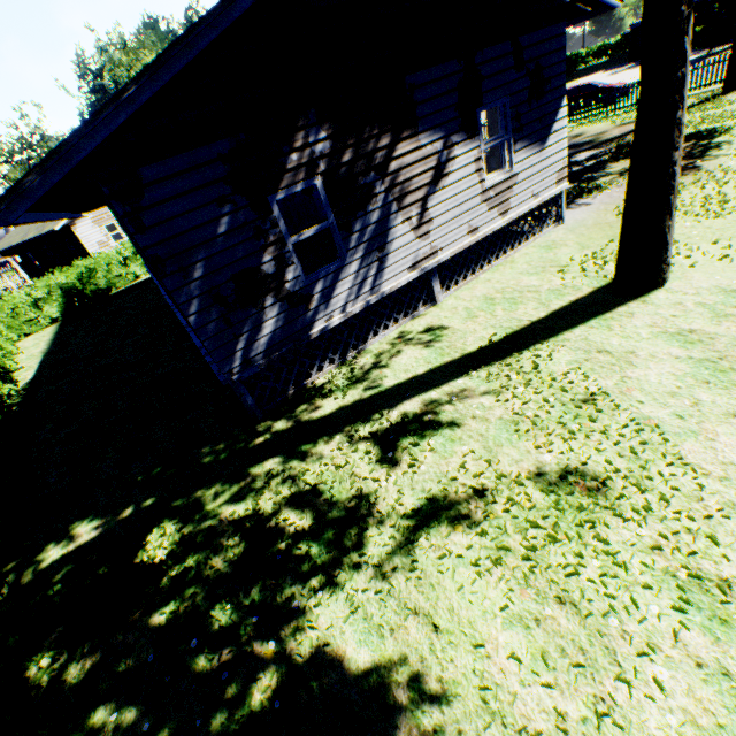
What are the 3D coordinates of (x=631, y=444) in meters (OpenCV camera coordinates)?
(3.16, 0.92, 4.41)

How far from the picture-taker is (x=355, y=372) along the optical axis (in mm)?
7652

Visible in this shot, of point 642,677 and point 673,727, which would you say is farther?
point 642,677

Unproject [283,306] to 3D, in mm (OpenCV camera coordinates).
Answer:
(-1571, -1144, 6840)

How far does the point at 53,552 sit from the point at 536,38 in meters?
13.6

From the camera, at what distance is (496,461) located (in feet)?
16.0

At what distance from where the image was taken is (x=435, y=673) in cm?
329

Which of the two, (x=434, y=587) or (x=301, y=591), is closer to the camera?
(x=434, y=587)

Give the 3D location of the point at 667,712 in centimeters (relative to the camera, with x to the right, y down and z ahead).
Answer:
(220, 253, 271)

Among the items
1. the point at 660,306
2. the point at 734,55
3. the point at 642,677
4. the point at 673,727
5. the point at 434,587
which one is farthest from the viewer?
the point at 734,55

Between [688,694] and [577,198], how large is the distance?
12857 mm

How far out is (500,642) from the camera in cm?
333

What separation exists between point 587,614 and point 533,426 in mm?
2366

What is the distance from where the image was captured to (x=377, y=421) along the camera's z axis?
6223mm

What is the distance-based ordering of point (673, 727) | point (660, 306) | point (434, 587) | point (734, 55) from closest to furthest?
point (673, 727)
point (434, 587)
point (660, 306)
point (734, 55)

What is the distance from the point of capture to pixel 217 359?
6.50 metres

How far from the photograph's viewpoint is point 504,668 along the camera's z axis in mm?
3178

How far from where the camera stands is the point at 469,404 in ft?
19.3

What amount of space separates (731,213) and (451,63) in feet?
23.1

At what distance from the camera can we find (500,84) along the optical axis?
7871mm

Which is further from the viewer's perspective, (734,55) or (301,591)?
(734,55)

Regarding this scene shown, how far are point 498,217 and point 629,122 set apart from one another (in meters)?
16.0

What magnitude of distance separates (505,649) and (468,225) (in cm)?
804
